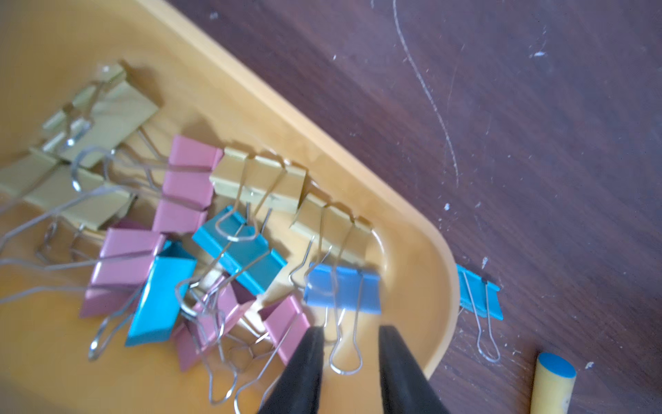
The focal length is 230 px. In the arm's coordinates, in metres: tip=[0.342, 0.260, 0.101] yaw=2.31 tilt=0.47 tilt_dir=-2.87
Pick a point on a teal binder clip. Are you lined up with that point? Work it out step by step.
Teal binder clip: pixel (173, 266)
Where the gripper would land: (318, 279)
Gap right in the image ≈ -0.086 m
Gap up in the image ≈ 0.017 m
Image right, in the arm's axes = (cos(yaw), sin(yaw)) = (cos(2.31), sin(2.31)) = (-0.674, 0.739)
Image up, in the arm's axes = (-sin(yaw), cos(yaw)) = (-0.739, -0.674)
Move = gap right · image right + gap up · image up = -0.086 · (-0.674, 0.739) + 0.017 · (-0.739, -0.674) = (0.045, -0.075) m
New position = tip + move = (0.342, 0.260) + (0.045, -0.075) = (0.387, 0.185) m
Distance to move = √(0.045² + (-0.075)²) = 0.087 m
Lined up (within 0.02 m)? 0.087 ≥ 0.02, so no
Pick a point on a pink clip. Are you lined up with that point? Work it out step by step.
Pink clip: pixel (187, 186)
Where the gripper would land: (318, 279)
Gap right in the image ≈ -0.080 m
Gap up in the image ≈ 0.061 m
Image right, in the arm's axes = (cos(yaw), sin(yaw)) = (cos(2.31), sin(2.31)) = (-0.674, 0.739)
Image up, in the arm's axes = (-sin(yaw), cos(yaw)) = (-0.739, -0.674)
Move = gap right · image right + gap up · image up = -0.080 · (-0.674, 0.739) + 0.061 · (-0.739, -0.674) = (0.009, -0.100) m
New position = tip + move = (0.342, 0.260) + (0.009, -0.100) = (0.351, 0.160) m
Distance to move = √(0.009² + (-0.100)²) = 0.100 m
Lined up (within 0.02 m)? 0.100 ≥ 0.02, so no
